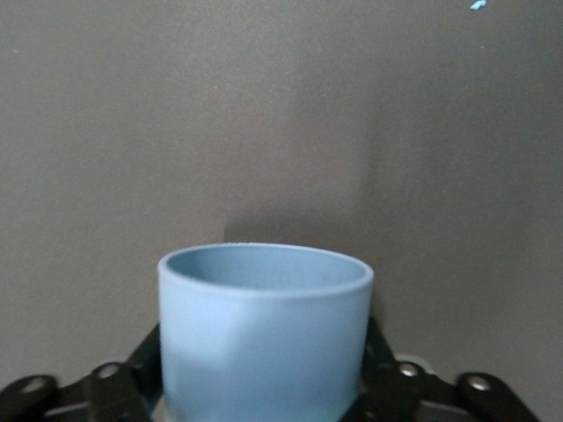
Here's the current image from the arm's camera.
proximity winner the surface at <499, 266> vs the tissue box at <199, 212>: not visible
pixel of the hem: no hem in this image
viewer distance to the cup at <264, 330> (cm): 9.7
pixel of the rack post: not in frame
